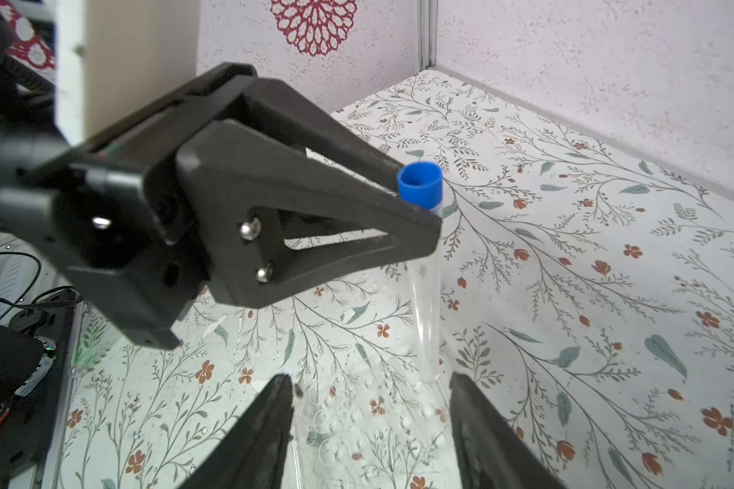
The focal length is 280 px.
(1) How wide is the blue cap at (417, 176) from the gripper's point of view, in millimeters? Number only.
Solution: 15
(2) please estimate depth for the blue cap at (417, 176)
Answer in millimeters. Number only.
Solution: 104
